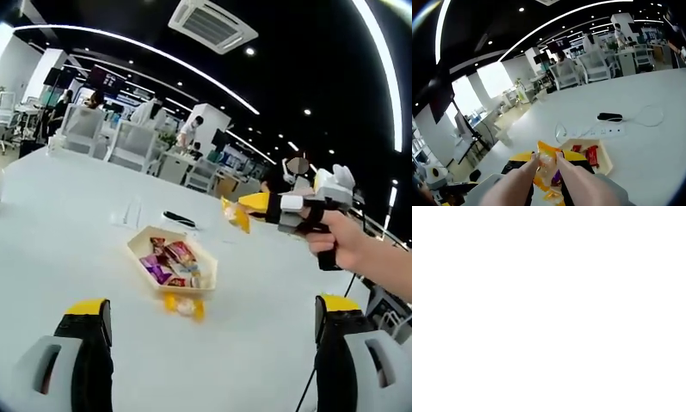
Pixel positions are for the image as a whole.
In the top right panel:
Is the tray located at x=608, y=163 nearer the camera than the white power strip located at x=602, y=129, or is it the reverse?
the tray

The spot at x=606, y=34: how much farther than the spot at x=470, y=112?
0.584 m

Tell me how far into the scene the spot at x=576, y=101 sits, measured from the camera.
0.664 m

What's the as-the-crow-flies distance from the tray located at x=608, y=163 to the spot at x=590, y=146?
0.097 m

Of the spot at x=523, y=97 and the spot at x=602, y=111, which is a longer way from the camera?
the spot at x=523, y=97

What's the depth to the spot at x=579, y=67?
2.210 m

